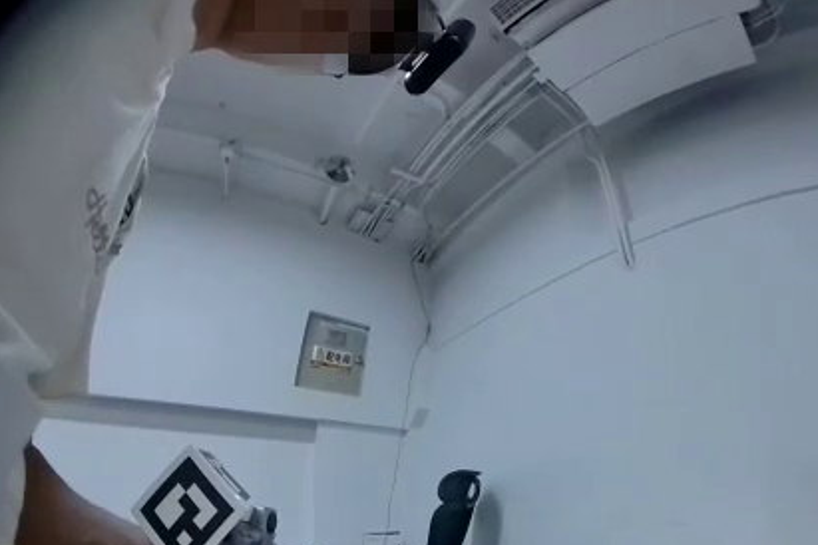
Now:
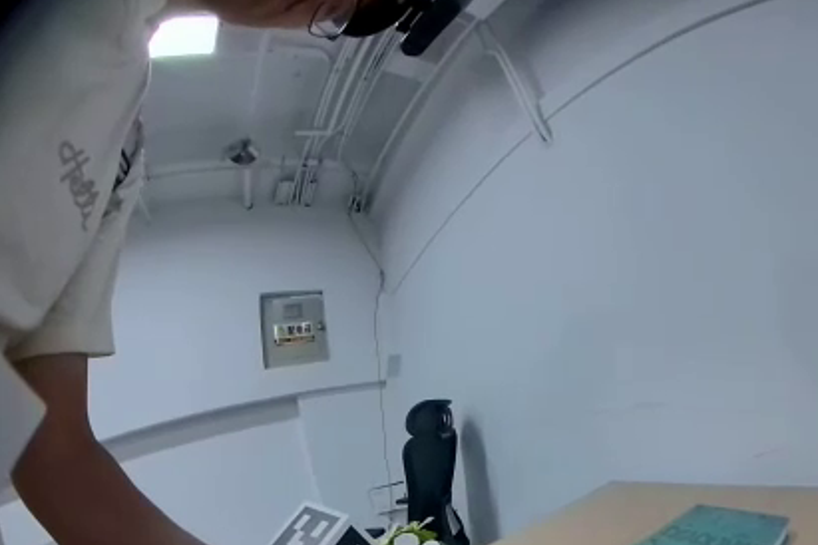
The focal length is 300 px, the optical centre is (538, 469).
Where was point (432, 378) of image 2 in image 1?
[458, 443]
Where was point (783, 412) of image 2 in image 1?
out of view
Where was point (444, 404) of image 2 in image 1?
[474, 476]
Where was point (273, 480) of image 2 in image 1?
[270, 498]
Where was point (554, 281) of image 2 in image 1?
[612, 394]
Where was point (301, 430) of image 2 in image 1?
[312, 456]
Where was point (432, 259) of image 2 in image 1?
[489, 334]
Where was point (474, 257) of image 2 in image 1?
[535, 347]
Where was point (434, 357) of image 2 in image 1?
[468, 424]
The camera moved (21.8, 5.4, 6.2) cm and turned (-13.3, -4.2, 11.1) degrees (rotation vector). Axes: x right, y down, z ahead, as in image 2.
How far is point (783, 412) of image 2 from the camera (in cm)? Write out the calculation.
Match in image 1: out of view, so can't triangulate
Depth: about 57.3 cm
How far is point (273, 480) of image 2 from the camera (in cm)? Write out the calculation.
Match in image 1: (270, 498)
Lens distortion: too large to triangulate
Depth: about 163.1 cm
